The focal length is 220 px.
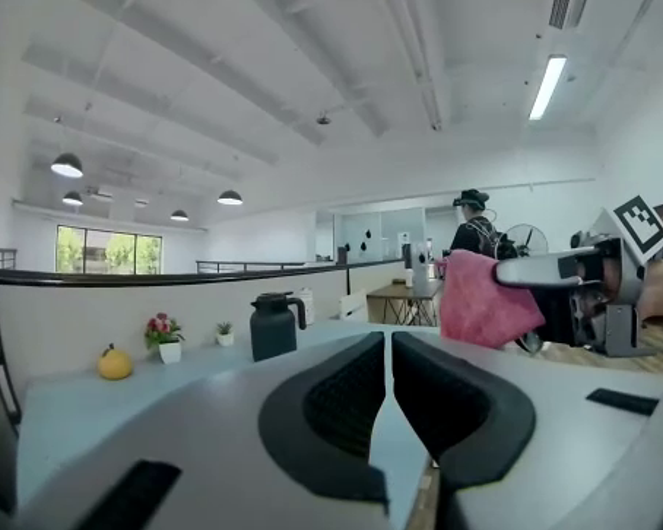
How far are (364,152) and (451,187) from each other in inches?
77.35

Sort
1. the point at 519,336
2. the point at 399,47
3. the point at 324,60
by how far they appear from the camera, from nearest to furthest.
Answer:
the point at 519,336 < the point at 399,47 < the point at 324,60

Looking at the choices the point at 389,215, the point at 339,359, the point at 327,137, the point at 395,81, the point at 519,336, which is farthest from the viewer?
the point at 389,215

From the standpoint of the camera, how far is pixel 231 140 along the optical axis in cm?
422.7

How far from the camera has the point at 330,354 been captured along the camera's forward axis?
0.094m

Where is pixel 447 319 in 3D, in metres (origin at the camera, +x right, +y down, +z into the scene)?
(0.124, 0.064, 0.223)

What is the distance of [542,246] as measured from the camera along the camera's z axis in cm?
224.8

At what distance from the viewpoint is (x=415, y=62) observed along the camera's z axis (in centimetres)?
185.5

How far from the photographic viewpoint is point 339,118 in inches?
143.10

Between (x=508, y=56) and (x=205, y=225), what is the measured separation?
8.097 metres

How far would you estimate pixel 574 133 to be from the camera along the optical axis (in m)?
1.872

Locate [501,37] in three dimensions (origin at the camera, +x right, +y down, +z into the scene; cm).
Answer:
(175.2, -249.3, 115.2)

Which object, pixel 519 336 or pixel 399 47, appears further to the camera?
pixel 399 47

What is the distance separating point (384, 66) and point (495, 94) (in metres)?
1.777

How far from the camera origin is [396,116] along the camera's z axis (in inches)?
130.15

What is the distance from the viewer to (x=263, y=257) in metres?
5.766

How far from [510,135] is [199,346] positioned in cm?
461.6

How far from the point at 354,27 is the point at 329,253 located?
488.2 centimetres

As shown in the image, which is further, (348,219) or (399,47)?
(348,219)

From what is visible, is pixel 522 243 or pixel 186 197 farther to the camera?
pixel 186 197

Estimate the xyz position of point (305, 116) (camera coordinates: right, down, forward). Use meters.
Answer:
(-0.605, -2.789, 3.690)

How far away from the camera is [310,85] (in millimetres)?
2802

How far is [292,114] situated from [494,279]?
4603 millimetres
